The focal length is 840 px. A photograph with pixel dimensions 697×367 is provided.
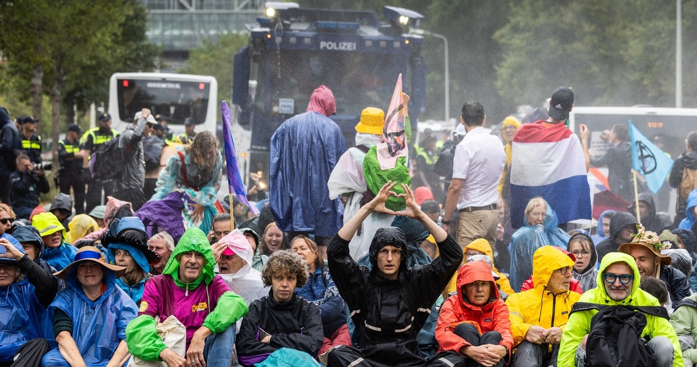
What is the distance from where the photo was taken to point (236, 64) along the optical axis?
1441cm

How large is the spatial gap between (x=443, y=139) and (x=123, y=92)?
7.91m

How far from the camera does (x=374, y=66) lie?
13.9 metres

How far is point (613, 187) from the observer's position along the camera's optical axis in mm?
12109

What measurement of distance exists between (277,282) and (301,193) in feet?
6.41

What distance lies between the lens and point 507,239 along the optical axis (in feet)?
31.1

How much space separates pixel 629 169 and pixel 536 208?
474 cm

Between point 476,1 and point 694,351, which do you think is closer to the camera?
point 694,351

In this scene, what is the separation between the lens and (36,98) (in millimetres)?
21703

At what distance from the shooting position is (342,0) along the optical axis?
28.4m

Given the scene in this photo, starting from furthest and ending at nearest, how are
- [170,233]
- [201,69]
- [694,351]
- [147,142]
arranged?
[201,69]
[147,142]
[170,233]
[694,351]

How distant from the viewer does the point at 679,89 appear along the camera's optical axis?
22562mm

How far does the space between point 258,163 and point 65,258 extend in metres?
6.72

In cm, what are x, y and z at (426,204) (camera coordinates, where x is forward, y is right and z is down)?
(881, 82, 22)

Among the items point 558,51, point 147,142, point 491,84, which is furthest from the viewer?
point 491,84

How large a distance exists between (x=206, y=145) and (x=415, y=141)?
10094 millimetres

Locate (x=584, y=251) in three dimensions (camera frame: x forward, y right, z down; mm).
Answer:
(7113, 1989, 573)

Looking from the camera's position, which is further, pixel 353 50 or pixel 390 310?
pixel 353 50

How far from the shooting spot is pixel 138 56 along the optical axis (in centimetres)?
3841

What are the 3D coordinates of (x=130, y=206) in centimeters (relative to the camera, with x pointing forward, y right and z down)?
(923, -239, 25)

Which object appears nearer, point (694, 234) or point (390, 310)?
point (390, 310)

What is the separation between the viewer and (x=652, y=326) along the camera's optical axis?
549cm

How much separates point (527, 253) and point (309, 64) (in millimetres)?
6944
